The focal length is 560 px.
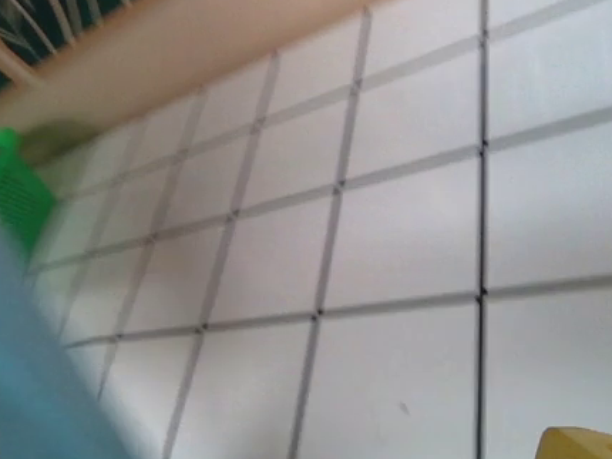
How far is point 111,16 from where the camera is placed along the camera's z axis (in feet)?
1.87

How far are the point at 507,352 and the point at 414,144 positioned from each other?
0.16 meters

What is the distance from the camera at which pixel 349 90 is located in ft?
1.50

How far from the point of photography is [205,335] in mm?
392

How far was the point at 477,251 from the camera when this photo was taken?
31.0 centimetres

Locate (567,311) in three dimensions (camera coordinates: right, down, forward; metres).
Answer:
(0.118, 0.038, 0.266)

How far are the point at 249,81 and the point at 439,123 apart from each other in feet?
0.80

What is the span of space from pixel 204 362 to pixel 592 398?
0.23 meters

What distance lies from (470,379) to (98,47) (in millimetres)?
524

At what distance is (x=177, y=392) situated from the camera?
37.6 cm

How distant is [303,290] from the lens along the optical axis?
1.198ft

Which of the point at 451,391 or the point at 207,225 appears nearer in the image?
the point at 451,391

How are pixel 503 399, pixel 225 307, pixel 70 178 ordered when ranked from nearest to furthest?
pixel 503 399 < pixel 225 307 < pixel 70 178

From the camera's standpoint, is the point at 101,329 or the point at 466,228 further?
the point at 101,329

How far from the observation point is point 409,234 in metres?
0.34

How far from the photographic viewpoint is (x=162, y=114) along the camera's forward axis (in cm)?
63.8

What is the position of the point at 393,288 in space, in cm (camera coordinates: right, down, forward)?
(4.9, 3.4, 32.6)

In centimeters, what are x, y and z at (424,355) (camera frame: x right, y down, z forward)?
(6.0, 6.5, 29.2)

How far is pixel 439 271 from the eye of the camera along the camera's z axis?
0.32 m

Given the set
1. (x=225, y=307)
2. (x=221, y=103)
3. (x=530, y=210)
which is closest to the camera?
(x=530, y=210)

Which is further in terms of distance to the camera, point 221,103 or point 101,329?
point 221,103

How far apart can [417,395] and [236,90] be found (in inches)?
15.04

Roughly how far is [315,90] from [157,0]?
0.19 m
